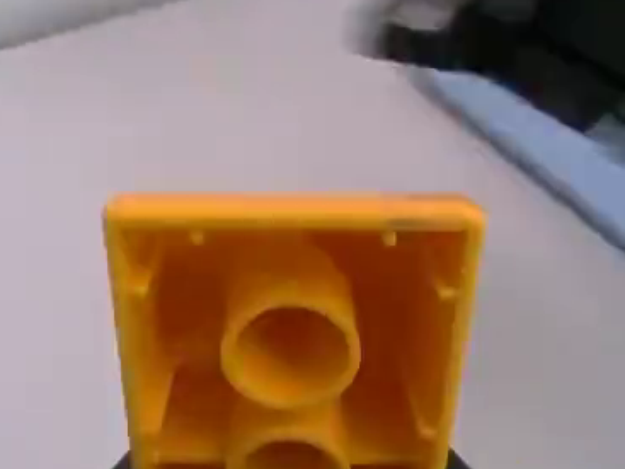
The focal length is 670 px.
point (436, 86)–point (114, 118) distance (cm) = 30
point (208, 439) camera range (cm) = 7
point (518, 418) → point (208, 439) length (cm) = 38
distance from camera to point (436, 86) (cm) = 61
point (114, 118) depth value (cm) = 45
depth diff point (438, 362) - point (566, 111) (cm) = -17
